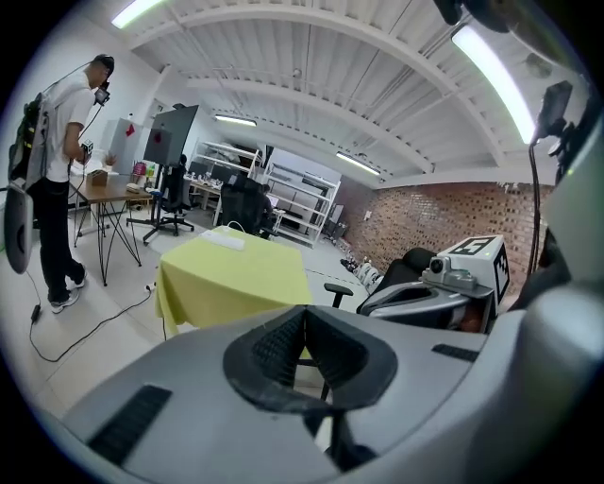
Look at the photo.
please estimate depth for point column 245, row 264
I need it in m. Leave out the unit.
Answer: 0.61
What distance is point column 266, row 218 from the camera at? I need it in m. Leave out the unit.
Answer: 2.60
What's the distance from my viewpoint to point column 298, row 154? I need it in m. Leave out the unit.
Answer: 3.99
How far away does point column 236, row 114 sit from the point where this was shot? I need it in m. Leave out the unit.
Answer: 3.10
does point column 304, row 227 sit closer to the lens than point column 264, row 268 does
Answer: No.
